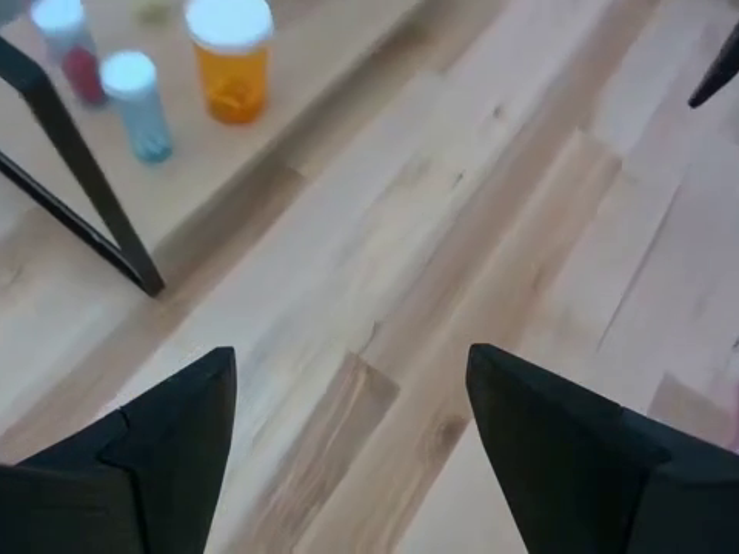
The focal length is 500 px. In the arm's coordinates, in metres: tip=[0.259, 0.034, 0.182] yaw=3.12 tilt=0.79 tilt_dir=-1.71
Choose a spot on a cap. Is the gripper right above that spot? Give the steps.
Cap: pixel (237, 31)
Where the gripper would land: (288, 458)
Offset right in the picture ≈ -0.037 m
Offset up in the picture ≈ 0.199 m
Picture right, in the arm's axes = (cos(yaw), sin(yaw)) = (cos(3.12), sin(3.12)) = (-1.000, 0.022)
Picture up, in the arm's axes = (-sin(yaw), cos(yaw)) = (-0.022, -1.000)
Move = offset right * picture right + offset up * picture up = -0.037 * (-1.000, 0.022) + 0.199 * (-0.022, -1.000) = (0.033, -0.200) m
Target = tip + move = (0.259, 0.034) + (0.033, -0.200) = (0.292, -0.166) m
Distance to move = sqrt(0.033^2 + (-0.200)^2) = 0.203 m
Lined up (within 0.02 m)? 0.203 >= 0.02, so no
